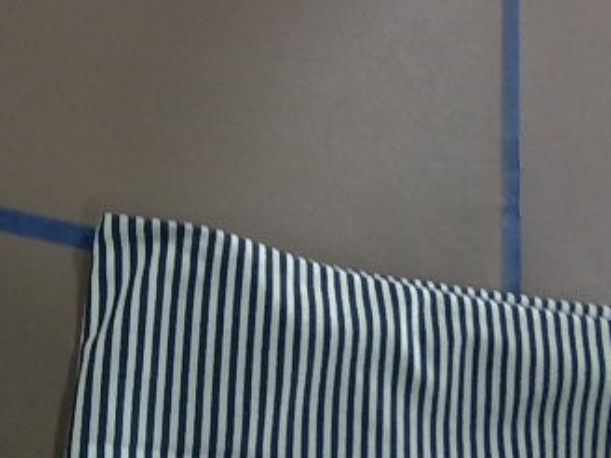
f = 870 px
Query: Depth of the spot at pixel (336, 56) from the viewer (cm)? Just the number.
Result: 41.2
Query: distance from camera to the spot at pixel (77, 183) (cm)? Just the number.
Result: 35.5
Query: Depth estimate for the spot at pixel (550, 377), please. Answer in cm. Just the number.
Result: 38.7
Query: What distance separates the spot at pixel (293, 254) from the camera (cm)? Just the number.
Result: 37.3
